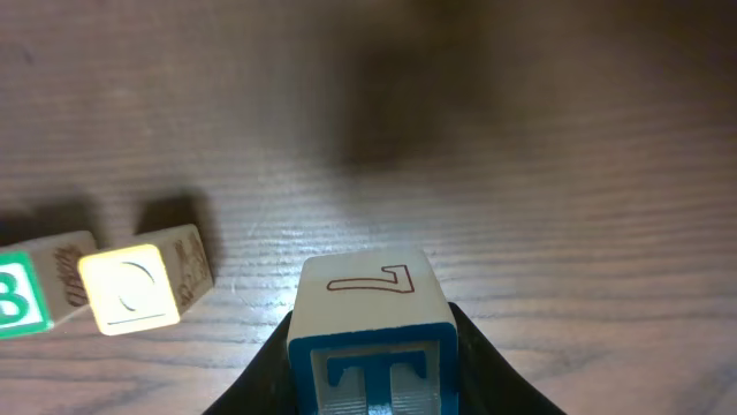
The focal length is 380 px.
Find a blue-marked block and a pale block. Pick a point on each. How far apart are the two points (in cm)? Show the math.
Blue-marked block: pixel (372, 340), depth ≈ 7.0 cm
Pale block: pixel (146, 277), depth ≈ 12.8 cm
Difference in the image plane ≈ 7.7 cm
Depth difference = 12.8 - 7.0 = 5.8 cm
Total distance = sqrt(difference in the image plane^2 + depth difference^2) = sqrt(7.7^2 + 5.8^2) = 9.6 cm
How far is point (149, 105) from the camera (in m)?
0.149
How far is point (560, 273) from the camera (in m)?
0.158
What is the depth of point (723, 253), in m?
0.155
